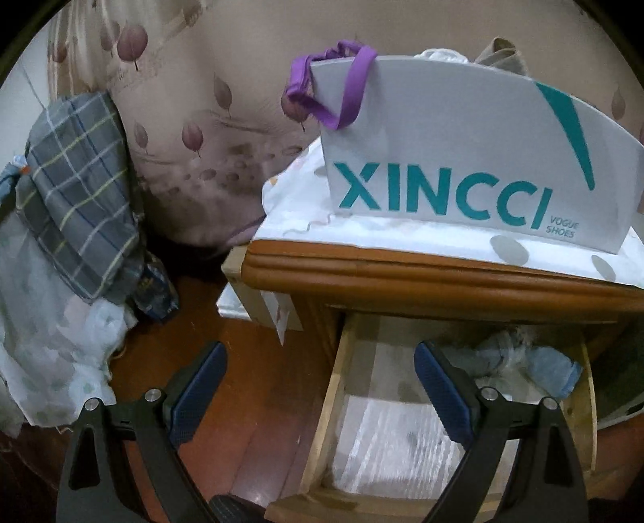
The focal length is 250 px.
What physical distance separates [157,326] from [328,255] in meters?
0.905

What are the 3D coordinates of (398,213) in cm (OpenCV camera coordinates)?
(5.6, -4.4, 17.0)

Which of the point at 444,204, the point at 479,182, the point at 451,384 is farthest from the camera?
the point at 444,204

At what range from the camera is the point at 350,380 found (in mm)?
307

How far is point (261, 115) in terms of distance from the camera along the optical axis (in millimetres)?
426

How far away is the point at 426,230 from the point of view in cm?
15.7

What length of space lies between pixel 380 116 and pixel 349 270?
9.8 cm

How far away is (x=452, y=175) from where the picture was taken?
0.135 meters

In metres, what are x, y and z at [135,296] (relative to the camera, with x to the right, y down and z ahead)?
(-0.630, 0.078, 0.667)

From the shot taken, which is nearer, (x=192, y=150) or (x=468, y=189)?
(x=468, y=189)

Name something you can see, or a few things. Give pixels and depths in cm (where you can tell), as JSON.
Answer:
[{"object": "grey checked garment", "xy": [81, 193]}, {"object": "white XINCCI shoebox", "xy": [463, 161], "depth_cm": 12.5}]

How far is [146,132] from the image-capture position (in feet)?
1.465

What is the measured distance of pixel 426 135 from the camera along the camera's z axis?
12.3cm

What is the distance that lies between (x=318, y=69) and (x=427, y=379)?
0.172 metres

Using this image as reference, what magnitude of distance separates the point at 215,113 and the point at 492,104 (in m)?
0.547

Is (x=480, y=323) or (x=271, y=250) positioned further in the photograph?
(x=480, y=323)

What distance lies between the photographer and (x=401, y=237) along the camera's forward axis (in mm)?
156

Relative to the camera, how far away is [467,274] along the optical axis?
0.131 metres
